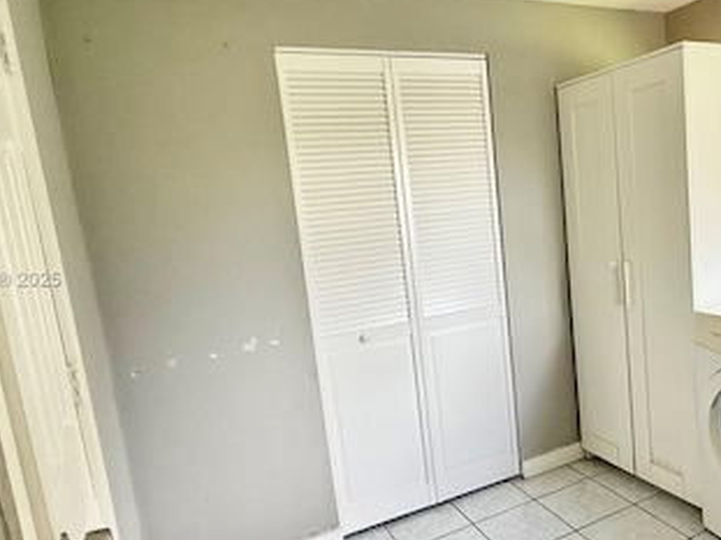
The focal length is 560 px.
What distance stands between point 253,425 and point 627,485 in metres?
1.69

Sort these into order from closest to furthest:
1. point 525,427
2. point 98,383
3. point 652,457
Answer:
point 98,383
point 652,457
point 525,427

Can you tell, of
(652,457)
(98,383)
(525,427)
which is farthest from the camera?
(525,427)

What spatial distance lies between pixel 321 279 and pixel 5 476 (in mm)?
1632

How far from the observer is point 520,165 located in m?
2.56

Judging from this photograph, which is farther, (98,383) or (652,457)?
(652,457)

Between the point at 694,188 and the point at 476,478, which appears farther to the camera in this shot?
the point at 476,478

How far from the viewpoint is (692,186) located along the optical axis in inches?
74.4

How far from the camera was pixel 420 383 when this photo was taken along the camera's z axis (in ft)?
8.33

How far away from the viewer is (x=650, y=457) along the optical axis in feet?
7.52

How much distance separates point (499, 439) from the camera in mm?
2653

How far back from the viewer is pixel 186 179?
224 centimetres

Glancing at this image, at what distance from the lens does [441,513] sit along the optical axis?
2.55 meters

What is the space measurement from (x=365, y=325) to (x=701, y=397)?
4.56ft

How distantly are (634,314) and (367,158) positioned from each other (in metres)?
1.33

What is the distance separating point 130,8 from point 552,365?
2.24 m

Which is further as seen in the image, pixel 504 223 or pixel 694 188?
pixel 504 223

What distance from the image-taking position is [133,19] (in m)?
2.18

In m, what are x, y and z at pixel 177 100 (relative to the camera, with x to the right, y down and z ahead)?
(-0.59, -0.59, 2.22)

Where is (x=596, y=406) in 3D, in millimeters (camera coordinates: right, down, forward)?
(1195, 692, 2606)

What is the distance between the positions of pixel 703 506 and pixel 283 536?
5.57ft

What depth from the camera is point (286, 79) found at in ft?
7.60

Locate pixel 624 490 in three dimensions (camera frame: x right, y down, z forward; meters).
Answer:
(1.24, 1.04, 2.39)
